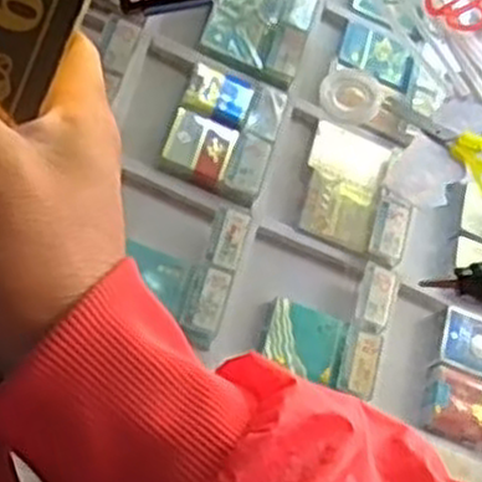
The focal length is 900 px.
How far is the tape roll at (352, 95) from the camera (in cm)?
69.7
